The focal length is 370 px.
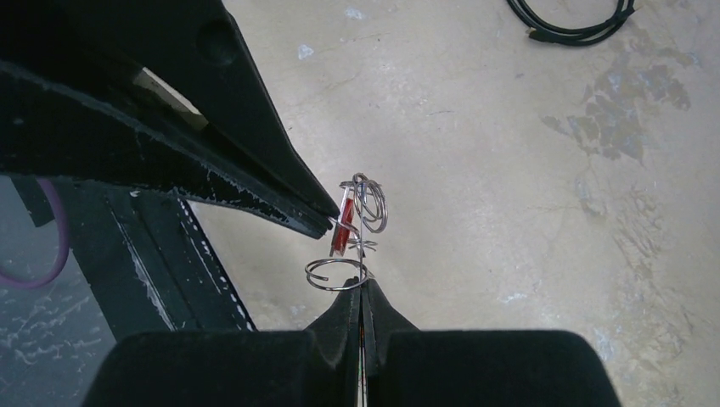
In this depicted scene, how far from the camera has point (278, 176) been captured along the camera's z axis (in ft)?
0.345

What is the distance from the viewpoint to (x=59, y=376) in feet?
1.085

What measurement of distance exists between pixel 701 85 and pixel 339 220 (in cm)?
49.5

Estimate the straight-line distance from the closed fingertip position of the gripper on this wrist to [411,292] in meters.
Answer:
0.227

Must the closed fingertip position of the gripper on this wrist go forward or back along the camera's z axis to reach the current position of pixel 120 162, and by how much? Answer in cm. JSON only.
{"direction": "back", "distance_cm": 7.7}

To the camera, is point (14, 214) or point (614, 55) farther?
point (614, 55)

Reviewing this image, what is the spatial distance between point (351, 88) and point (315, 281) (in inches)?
7.99

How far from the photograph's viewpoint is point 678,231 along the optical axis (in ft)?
1.265

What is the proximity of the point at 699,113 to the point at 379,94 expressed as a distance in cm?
35.8

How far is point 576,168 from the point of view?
0.389 meters

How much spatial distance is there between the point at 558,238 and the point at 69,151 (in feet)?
1.323

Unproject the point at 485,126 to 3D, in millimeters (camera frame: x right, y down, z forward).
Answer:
(125, -87, 390)

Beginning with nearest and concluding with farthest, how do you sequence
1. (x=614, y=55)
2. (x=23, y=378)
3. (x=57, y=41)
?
1. (x=57, y=41)
2. (x=23, y=378)
3. (x=614, y=55)

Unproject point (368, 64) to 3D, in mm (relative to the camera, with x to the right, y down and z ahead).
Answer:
(2, -155, 393)

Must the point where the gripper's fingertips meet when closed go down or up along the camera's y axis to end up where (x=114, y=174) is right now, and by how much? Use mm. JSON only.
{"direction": "up", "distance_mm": 33}

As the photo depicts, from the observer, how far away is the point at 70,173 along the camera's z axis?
6.5cm

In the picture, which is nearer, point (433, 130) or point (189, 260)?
point (189, 260)

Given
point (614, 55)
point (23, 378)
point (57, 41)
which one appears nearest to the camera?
point (57, 41)

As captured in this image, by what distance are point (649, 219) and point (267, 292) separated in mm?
402

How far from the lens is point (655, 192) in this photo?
0.390 meters

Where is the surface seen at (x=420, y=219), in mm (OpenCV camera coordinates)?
(54, 11, 373)

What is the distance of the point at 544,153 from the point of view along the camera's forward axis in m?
0.390

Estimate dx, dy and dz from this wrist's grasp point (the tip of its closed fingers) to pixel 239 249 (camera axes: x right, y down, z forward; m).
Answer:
(-0.123, 0.014, 0.213)

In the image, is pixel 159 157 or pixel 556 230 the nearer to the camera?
pixel 159 157

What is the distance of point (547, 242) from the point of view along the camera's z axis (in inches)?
14.82

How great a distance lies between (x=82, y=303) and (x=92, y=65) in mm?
369

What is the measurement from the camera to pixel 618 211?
385 mm
